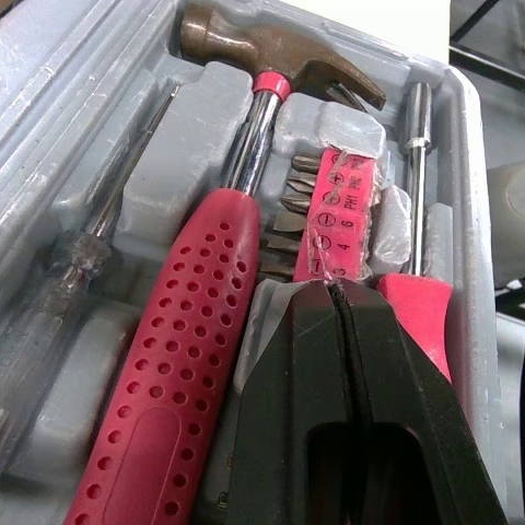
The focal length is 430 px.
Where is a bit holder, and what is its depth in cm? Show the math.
Pixel: (339, 213)
Opposite edges: (308, 212), (369, 226)
Size in the image = √((369 - 308)² + (226 - 212)²) = 63 px
Real size ≈ 1.8 cm
Distance = focal length · real size / size in the image = 430 · 1.8 / 63 = 12.3 cm
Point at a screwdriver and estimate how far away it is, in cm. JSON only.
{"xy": [83, 252], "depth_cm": 9.6}
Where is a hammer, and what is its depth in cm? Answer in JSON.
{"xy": [197, 296], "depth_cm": 10.2}
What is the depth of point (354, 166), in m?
0.135
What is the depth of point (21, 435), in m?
0.081
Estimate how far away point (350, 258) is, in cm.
11.8
